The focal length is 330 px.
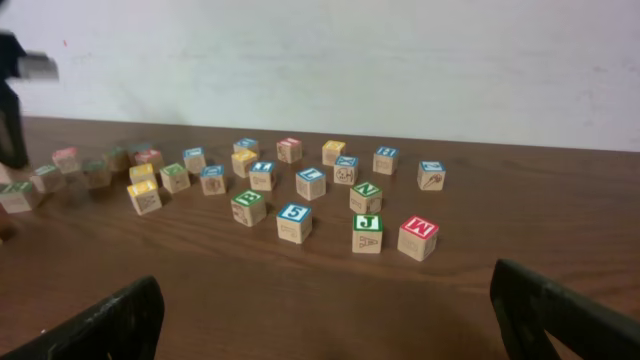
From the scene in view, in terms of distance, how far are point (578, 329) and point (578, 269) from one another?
1.099ft

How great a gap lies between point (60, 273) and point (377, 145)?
0.476 meters

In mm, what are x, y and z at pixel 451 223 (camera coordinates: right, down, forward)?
(161, 54, 387)

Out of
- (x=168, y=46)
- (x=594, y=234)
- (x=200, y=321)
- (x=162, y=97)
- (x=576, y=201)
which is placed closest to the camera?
(x=200, y=321)

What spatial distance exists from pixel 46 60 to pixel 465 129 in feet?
2.001

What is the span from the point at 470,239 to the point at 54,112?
92.6cm

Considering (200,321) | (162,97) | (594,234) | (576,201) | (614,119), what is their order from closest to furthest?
(200,321) < (594,234) < (576,201) < (614,119) < (162,97)

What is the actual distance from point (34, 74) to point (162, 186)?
19.7 centimetres

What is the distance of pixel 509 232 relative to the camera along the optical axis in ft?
1.211

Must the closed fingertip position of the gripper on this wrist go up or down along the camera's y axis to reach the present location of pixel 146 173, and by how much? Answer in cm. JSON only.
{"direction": "up", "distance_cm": 4.2}

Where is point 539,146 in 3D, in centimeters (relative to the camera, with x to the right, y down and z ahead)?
(38.4, -5.5, 55.5)

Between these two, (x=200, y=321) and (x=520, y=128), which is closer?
(x=200, y=321)

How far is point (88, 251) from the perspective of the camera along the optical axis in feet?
1.191

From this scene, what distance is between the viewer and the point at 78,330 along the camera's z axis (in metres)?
0.065

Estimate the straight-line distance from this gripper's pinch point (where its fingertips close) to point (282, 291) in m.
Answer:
0.227

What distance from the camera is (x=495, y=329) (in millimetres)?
266

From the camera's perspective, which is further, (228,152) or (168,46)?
(168,46)

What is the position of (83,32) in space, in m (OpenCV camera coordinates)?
(-0.470, -0.294, 0.648)

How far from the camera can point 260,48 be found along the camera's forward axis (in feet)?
1.912

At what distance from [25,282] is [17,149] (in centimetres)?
13.7

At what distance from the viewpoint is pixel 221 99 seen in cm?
65.1

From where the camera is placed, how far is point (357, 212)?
15.99 inches

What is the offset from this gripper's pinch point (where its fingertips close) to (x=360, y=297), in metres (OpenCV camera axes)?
(0.041, 0.075, 0.204)

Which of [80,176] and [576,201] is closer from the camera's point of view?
[576,201]

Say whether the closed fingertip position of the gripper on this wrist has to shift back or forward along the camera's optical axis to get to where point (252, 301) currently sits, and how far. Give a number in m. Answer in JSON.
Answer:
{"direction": "forward", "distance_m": 0.204}

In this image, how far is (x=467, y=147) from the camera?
56.0 centimetres

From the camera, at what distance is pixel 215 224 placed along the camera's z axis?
1.309 ft
